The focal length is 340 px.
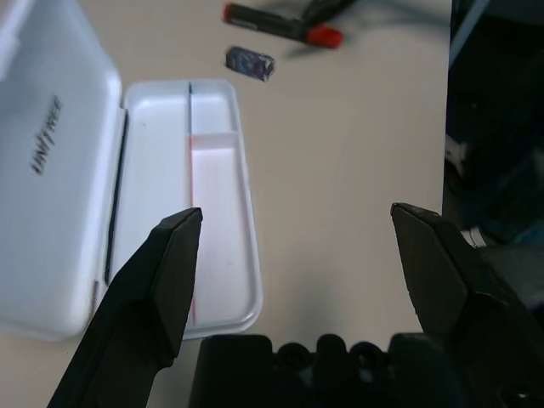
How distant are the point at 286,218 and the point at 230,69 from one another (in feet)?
0.55

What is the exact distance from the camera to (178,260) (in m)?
0.10

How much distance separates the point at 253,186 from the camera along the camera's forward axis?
0.23 m

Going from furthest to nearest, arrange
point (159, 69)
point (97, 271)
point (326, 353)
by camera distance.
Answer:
point (159, 69), point (97, 271), point (326, 353)

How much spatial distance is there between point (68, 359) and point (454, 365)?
176mm

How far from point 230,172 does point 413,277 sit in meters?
0.16

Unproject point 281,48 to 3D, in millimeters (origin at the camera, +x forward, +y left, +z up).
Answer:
(333, -9, 156)

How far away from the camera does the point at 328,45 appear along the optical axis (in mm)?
335

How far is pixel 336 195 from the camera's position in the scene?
238 mm

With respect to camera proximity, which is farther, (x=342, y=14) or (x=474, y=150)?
(x=474, y=150)

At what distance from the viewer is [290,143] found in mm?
260

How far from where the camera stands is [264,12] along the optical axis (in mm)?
337

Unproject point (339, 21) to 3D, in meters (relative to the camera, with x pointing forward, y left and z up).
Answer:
(0.369, -0.074, 0.204)

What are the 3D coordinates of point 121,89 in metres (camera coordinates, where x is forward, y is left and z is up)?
(0.284, 0.128, 0.099)

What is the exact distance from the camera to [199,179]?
23.0cm

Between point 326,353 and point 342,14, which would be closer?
point 326,353

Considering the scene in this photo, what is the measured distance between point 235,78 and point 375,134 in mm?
133

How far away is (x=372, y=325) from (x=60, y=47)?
24.9 cm

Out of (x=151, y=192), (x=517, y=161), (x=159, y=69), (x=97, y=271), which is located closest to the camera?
(x=97, y=271)

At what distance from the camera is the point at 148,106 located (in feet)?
0.88

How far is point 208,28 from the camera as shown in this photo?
34.1 cm

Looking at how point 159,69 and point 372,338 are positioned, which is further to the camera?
point 159,69

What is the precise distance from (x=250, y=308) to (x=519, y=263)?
0.31m
